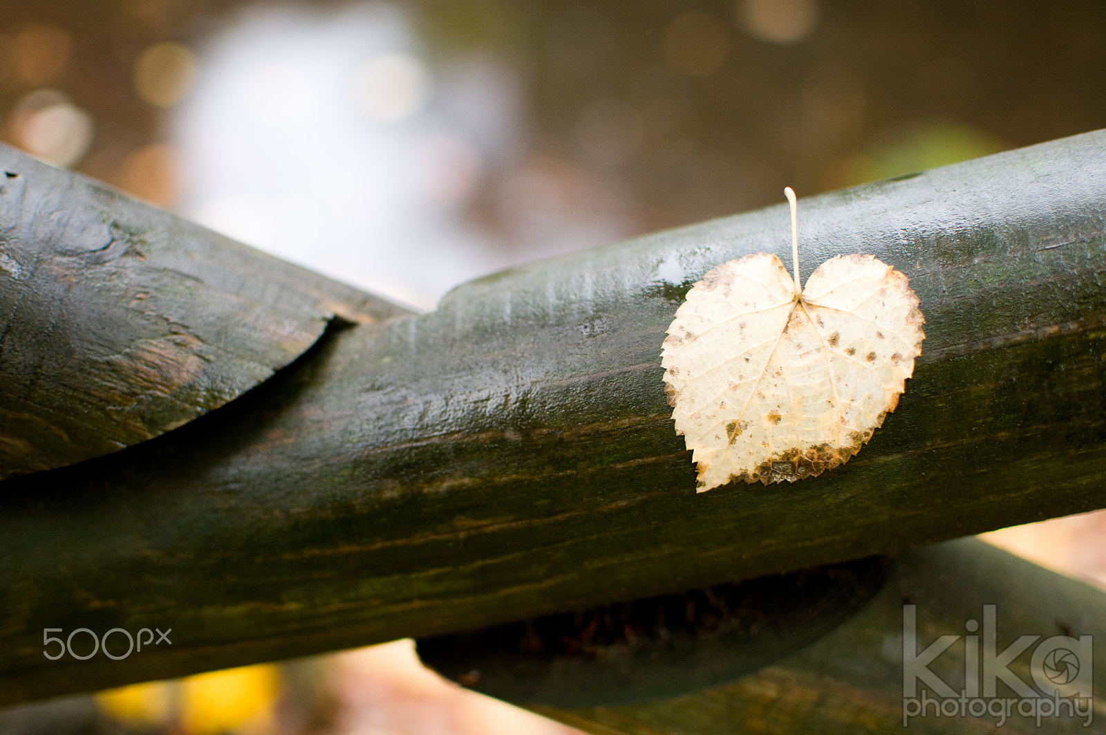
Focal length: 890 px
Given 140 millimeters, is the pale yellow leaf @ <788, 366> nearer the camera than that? no
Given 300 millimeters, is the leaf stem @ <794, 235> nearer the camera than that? yes
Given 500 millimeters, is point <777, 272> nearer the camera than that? yes
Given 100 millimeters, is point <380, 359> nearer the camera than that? no
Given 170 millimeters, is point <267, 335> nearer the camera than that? no
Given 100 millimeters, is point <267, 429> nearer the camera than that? no
